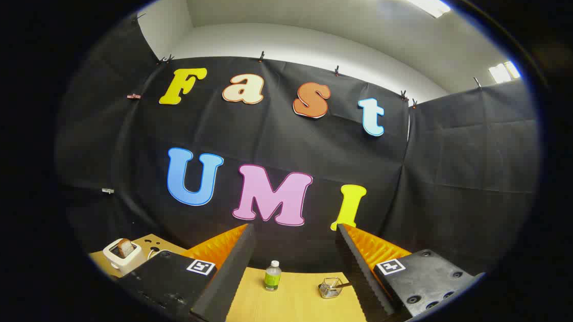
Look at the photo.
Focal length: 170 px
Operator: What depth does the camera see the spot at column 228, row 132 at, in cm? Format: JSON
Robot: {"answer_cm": 79.9}
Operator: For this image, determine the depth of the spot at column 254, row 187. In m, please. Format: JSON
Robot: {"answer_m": 0.767}
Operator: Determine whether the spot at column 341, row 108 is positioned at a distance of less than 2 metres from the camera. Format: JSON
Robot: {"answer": true}
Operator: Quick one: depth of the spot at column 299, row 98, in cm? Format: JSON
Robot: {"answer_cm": 87.4}
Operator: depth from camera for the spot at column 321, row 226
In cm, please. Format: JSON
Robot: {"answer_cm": 77.4}
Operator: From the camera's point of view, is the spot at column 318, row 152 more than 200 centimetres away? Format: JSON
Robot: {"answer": false}
